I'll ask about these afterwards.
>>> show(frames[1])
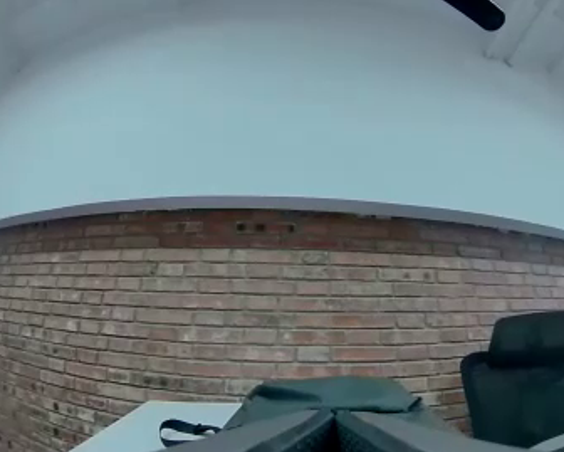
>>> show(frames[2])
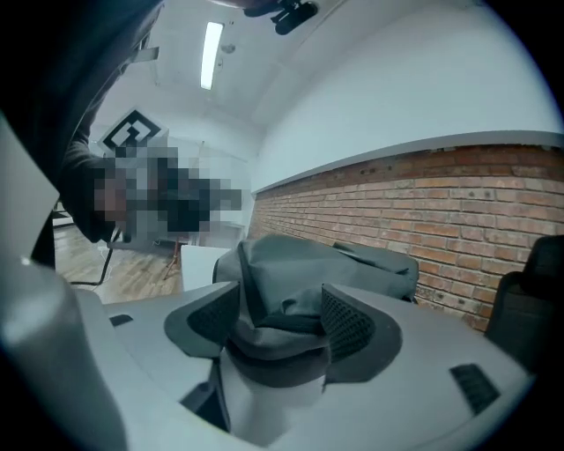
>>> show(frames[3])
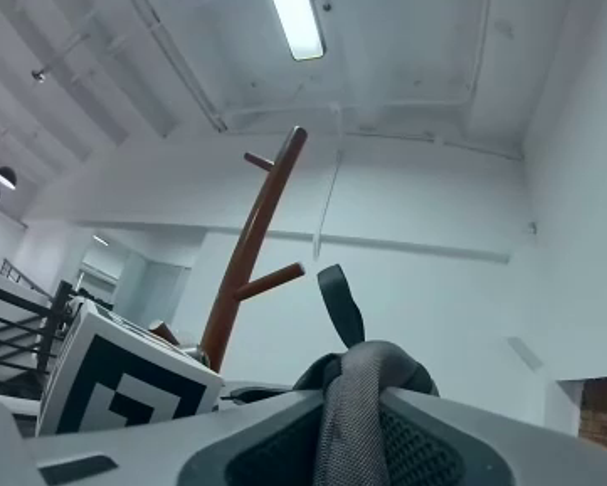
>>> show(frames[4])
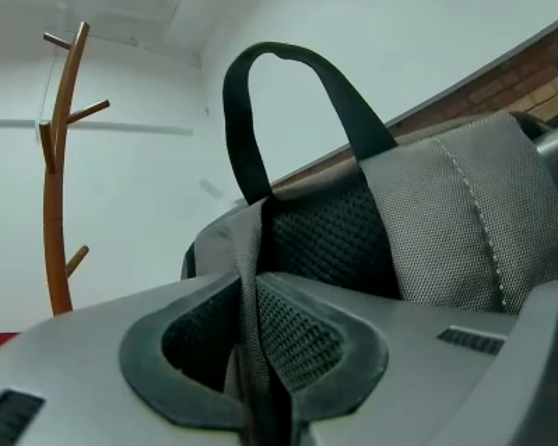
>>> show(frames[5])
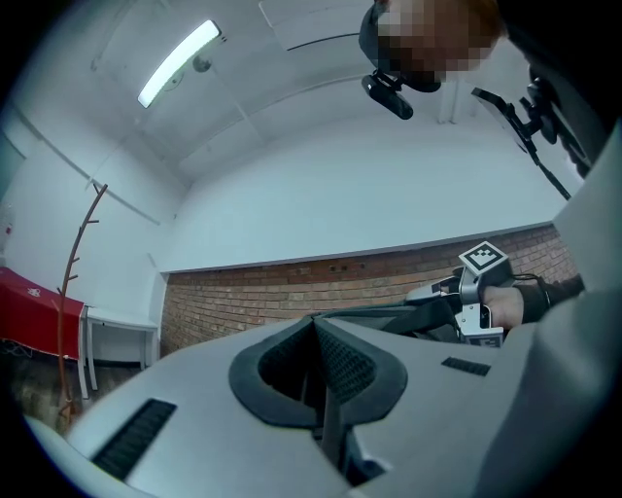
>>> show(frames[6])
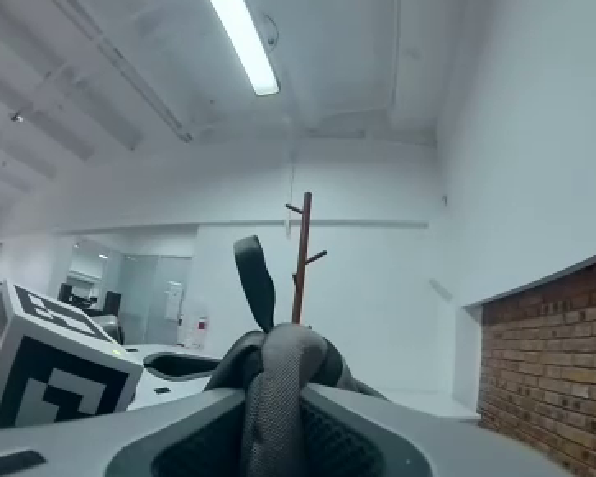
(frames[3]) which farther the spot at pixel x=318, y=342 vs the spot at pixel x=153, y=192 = the spot at pixel x=153, y=192
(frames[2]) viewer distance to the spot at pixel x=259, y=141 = 289.8 centimeters
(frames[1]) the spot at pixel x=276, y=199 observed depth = 92.7 centimeters
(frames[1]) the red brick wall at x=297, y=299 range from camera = 88.4 centimeters
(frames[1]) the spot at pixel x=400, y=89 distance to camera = 115.5 centimeters
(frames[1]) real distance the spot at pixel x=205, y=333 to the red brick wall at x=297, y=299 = 35.8 centimeters
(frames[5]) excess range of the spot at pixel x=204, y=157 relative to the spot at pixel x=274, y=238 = 74.8 centimeters
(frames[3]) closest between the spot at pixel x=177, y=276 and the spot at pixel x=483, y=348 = the spot at pixel x=483, y=348
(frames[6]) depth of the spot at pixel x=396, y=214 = 221.2 centimeters
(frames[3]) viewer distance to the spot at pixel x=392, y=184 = 178.3 centimeters
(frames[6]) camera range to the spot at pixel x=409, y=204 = 221.5 centimeters
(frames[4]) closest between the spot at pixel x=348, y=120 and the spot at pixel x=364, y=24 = the spot at pixel x=348, y=120
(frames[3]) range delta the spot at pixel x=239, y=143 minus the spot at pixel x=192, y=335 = 89.3 centimeters
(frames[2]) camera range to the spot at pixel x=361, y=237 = 77.6 centimeters
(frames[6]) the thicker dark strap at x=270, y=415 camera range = 8.0 centimeters
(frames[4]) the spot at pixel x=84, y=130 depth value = 106.1 centimeters
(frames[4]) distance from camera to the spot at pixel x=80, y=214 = 106.4 centimeters
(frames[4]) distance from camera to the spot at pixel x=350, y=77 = 84.2 centimeters
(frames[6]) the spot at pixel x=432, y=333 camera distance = 180.3 centimeters
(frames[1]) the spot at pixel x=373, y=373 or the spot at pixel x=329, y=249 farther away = the spot at pixel x=329, y=249
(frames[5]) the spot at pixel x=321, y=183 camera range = 113.0 centimeters
